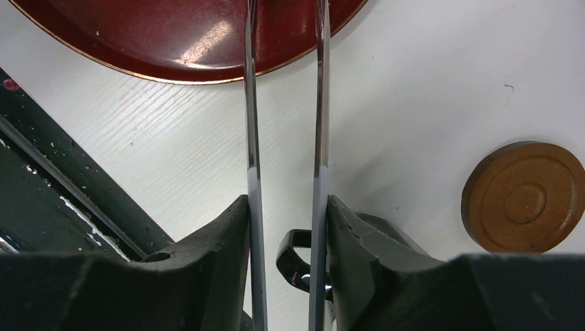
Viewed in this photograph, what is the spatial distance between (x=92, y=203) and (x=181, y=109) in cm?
11.4

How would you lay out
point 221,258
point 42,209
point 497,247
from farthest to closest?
1. point 497,247
2. point 42,209
3. point 221,258

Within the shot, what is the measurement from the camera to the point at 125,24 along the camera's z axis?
0.705 feet

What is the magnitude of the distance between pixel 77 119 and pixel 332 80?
20.3 cm

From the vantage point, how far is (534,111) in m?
0.25

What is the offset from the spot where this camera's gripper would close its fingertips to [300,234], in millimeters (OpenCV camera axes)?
(8, 27, 43)

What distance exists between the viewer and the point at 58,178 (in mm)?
245

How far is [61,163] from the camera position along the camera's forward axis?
245 mm

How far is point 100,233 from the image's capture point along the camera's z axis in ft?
0.83

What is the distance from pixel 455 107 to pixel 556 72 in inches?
3.48

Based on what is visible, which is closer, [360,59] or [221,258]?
[221,258]

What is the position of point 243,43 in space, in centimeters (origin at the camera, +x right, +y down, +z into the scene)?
(-3.6, -9.3, 22.3)

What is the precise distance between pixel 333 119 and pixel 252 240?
14.3 centimetres

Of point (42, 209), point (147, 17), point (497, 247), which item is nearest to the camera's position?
point (147, 17)

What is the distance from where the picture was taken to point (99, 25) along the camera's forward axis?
0.701ft

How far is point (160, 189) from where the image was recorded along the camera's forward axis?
24.9 cm

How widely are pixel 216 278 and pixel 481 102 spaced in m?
0.26

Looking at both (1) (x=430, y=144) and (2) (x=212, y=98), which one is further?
(1) (x=430, y=144)

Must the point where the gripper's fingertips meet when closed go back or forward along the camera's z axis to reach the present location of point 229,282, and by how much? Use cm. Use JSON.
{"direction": "back", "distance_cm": 6.2}

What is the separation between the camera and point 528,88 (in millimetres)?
249

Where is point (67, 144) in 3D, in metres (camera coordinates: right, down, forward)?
(-0.182, -0.018, 0.241)

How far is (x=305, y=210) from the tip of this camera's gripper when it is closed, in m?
0.12

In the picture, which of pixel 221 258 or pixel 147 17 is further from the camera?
pixel 147 17

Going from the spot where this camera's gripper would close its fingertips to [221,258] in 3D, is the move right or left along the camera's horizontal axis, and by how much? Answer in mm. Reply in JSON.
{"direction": "left", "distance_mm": 17}

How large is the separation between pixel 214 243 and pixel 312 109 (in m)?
0.17

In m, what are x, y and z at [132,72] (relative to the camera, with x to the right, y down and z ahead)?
(-0.109, -0.064, 0.203)

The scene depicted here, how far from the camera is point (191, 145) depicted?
0.794ft
